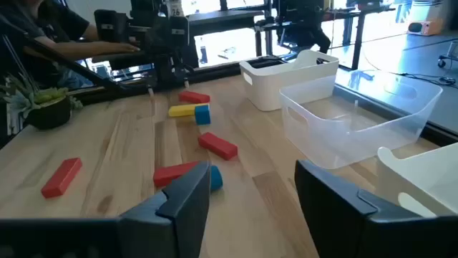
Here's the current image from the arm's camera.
Input: Which vertical edge of the frame is the closest one to the red bar block at pixel (54, 188), left or right?
Output: left
Input: After rotating the picture half a turn, is the yellow block at pixel (183, 110) on the left or right of the red bar block at pixel (54, 188)?
Output: left
Input: With a gradient filter shading the lower part of the frame, which of the yellow block at pixel (183, 110) or the red bar block at pixel (54, 188) receives heavier shading?
Output: the red bar block
